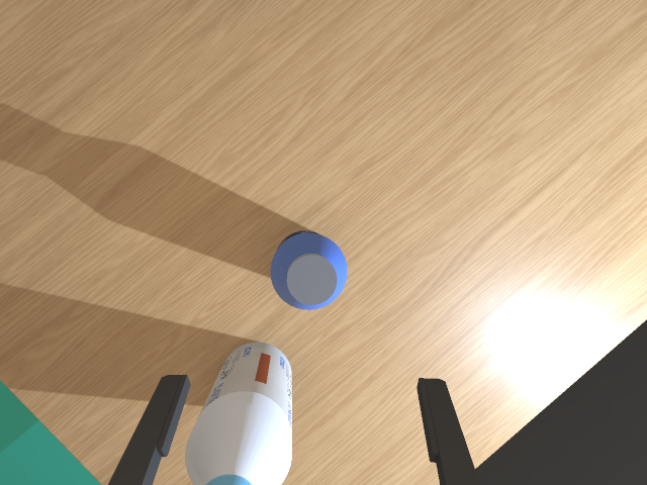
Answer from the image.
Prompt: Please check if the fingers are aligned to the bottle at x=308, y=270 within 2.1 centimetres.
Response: no

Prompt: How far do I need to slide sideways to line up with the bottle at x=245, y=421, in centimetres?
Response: 4.1 left

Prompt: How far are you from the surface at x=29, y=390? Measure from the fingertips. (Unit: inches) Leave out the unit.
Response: 14.1

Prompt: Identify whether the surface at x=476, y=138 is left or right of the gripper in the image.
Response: right

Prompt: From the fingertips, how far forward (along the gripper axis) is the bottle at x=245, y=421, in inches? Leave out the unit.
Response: 2.1

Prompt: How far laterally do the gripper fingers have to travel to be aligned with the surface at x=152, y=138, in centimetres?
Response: 15.2 left

